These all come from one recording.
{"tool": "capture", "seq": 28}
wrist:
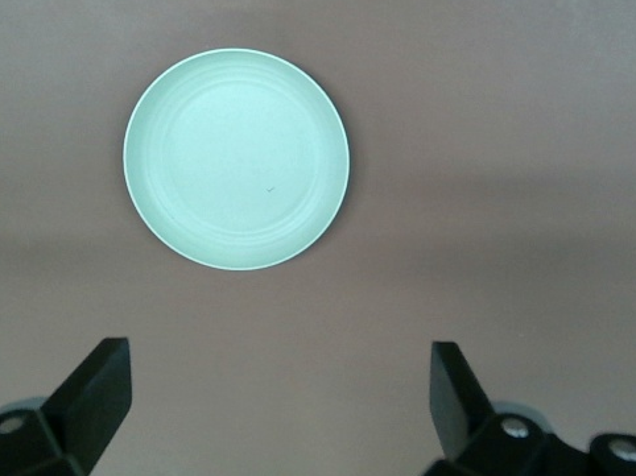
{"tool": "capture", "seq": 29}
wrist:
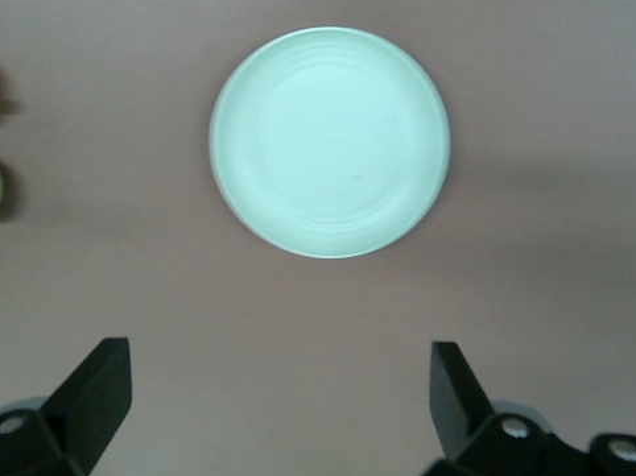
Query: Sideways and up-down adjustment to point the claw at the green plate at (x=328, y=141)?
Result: right 2.5 centimetres; up 4.4 centimetres
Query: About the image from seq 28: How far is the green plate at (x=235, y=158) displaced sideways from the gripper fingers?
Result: left 7.2 centimetres
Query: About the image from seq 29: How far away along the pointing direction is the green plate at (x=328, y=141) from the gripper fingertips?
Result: 35.4 centimetres
